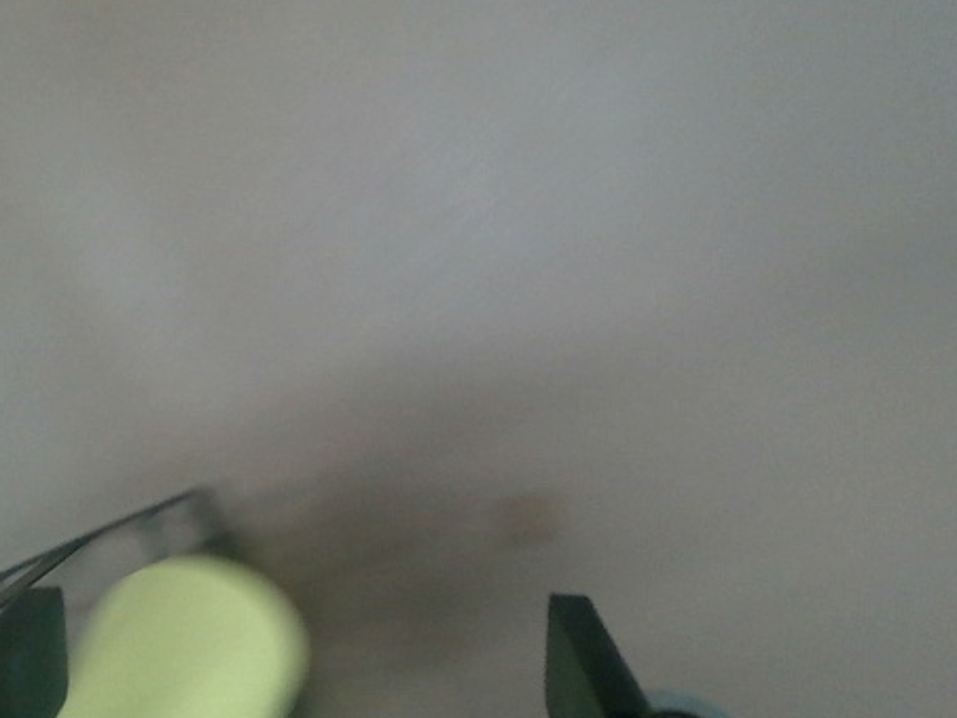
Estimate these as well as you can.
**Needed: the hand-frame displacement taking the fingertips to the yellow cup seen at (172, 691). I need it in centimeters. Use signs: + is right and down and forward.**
-4.4, +5.6, +6.3

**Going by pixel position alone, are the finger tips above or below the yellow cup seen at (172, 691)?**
above

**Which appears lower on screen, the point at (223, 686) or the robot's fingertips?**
the point at (223, 686)

